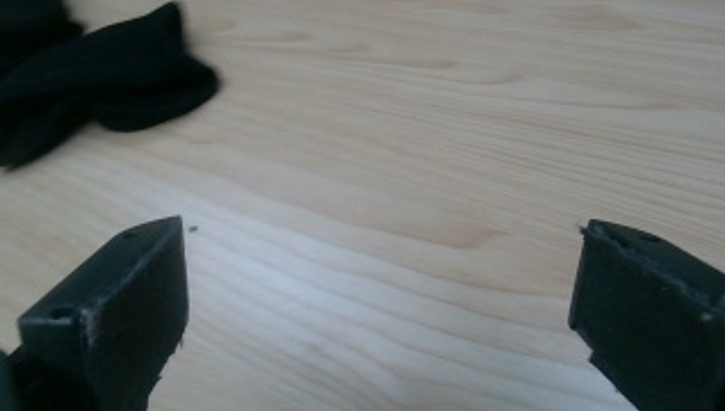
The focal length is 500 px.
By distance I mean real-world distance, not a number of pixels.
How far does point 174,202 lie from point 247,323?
7.0cm

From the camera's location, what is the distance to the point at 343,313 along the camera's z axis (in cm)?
16.9

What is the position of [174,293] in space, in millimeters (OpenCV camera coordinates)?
(-33, 16, 85)

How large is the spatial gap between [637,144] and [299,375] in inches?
6.57

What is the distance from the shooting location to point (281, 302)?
6.79 inches

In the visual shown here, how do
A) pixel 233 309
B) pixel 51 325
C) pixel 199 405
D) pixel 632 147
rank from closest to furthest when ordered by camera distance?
pixel 51 325
pixel 199 405
pixel 233 309
pixel 632 147

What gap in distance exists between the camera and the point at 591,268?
3.57 inches

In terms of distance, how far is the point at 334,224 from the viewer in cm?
19.5

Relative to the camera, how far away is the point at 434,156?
216 mm

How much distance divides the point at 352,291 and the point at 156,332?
101 millimetres

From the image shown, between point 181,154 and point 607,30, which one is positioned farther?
point 607,30

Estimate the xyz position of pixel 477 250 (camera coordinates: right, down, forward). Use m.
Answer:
(0.042, 0.016, 0.184)

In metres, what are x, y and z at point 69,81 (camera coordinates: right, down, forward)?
(-0.140, -0.060, 0.229)

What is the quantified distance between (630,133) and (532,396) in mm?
129

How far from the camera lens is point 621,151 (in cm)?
21.3

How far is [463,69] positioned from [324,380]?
171 mm

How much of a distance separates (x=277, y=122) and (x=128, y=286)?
17.6 centimetres

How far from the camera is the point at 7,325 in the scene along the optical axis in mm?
170

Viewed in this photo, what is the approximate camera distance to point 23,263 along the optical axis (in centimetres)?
18.8

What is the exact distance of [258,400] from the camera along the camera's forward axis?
150mm

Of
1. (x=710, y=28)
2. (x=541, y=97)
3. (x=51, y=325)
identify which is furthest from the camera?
(x=710, y=28)

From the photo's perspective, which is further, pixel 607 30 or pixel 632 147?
pixel 607 30

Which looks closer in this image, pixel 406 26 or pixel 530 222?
pixel 530 222
